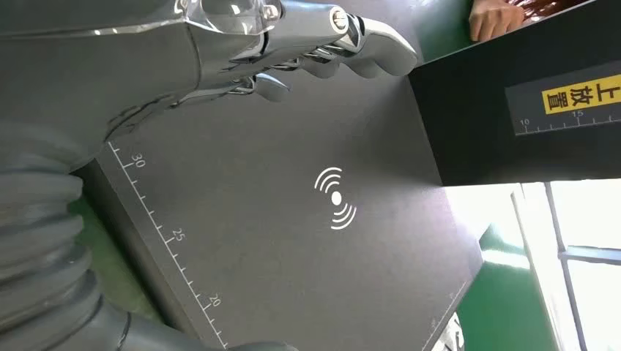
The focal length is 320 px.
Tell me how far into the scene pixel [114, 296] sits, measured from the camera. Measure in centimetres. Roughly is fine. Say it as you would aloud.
Fifteen centimetres
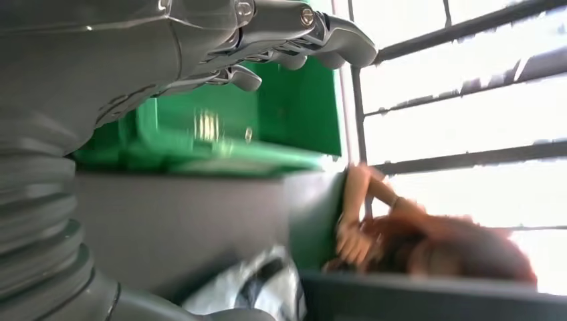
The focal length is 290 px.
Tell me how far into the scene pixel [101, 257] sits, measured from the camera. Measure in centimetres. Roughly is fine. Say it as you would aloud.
Twenty-one centimetres
